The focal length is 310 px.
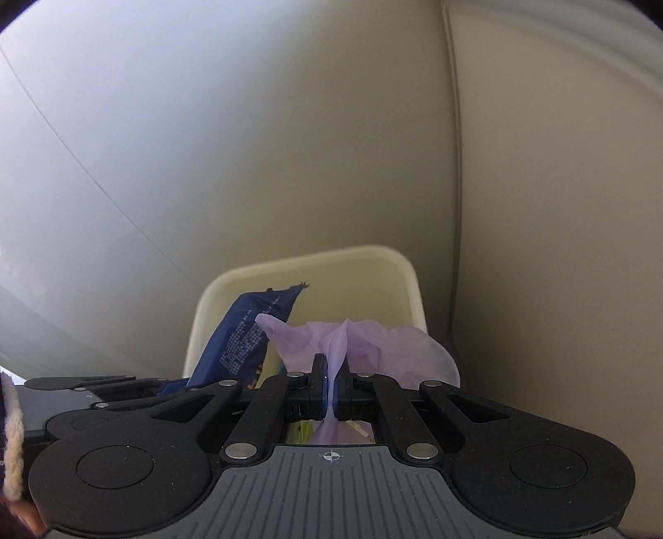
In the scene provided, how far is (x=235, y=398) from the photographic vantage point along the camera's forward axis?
3.24 inches

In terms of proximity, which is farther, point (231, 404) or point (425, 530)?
point (231, 404)

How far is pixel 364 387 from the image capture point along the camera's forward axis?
0.10m

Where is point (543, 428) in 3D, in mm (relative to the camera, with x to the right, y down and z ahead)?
(49, 33, 55)

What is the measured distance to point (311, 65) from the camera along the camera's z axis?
0.20 meters

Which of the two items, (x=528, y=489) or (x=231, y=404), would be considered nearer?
(x=528, y=489)

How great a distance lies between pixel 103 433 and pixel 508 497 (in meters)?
0.08

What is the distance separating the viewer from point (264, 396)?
79mm

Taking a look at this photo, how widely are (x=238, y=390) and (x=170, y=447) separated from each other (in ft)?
0.11

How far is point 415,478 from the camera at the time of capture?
0.05m

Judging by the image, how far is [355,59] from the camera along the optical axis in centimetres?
19.8

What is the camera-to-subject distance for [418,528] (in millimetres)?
36

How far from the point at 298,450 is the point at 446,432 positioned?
0.120ft

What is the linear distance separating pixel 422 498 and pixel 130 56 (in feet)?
1.01

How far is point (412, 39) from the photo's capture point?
183 mm

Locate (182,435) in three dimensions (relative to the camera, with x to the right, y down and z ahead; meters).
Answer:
(-0.033, 0.033, 0.057)

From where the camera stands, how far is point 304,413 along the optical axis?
0.09m

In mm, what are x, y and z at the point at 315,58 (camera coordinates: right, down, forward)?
(-15, -180, 197)

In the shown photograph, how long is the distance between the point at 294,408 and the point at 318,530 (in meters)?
0.05

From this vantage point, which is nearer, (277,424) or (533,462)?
(533,462)

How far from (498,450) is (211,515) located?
56mm
